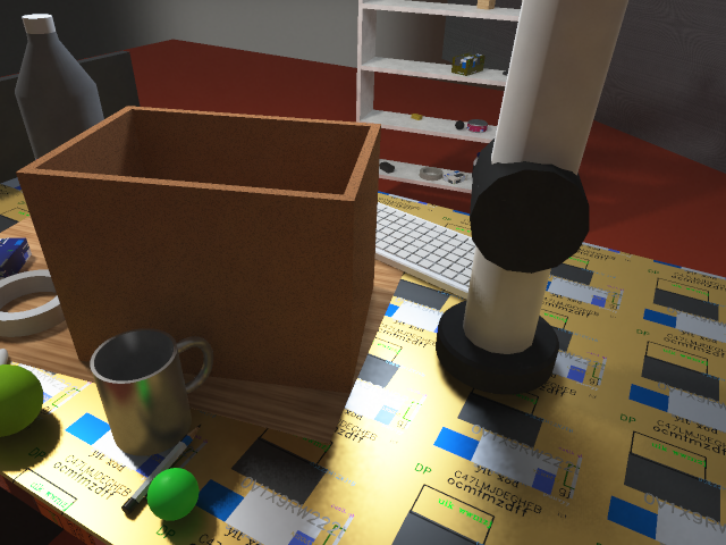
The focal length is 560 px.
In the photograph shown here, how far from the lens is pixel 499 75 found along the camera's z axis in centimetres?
225.4

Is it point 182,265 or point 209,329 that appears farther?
point 209,329

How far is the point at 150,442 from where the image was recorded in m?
0.497

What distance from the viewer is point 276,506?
1.529 feet

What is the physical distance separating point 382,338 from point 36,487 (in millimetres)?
366

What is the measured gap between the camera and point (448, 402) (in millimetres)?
570

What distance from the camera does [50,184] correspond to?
48.9cm

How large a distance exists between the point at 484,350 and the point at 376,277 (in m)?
0.219

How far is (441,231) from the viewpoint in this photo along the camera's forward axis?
84.0cm

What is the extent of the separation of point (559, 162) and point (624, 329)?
30.8cm

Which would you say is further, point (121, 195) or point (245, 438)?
point (245, 438)

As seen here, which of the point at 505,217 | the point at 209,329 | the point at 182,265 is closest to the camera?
the point at 505,217

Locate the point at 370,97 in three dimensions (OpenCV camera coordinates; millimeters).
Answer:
(34, -799, 2532)

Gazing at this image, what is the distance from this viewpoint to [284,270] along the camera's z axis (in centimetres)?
50.4

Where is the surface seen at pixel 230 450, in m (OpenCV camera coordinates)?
(-0.122, 0.164, 0.513)

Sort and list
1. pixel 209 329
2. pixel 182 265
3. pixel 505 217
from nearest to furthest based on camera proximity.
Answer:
pixel 505 217 → pixel 182 265 → pixel 209 329

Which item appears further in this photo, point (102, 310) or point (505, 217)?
point (102, 310)

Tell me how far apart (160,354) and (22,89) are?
0.360 meters

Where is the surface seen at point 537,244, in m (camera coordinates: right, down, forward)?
(0.154, -0.025, 0.490)

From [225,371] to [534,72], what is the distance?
411 millimetres

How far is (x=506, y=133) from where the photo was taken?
476 mm

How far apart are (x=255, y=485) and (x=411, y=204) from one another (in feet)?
1.912

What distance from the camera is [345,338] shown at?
21.18 inches
